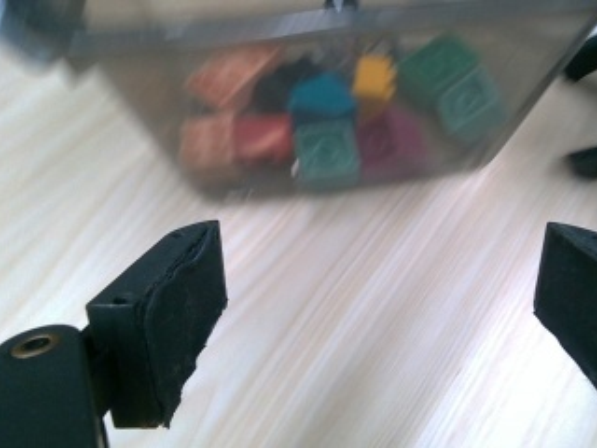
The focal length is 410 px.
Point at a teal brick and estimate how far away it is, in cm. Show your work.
Position in the image: (327, 152)
Endpoints: (297, 156), (357, 152)
Size in the image = √((357 − 297)² + (156 − 152)²) = 60 px
Physical size ≈ 3.1 cm
Distance from the camera = focal length × physical size / size in the image = 410 × 3.1 / 60 = 21.2 cm
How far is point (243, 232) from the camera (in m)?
0.237
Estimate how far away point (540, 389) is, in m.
0.199
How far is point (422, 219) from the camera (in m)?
0.243
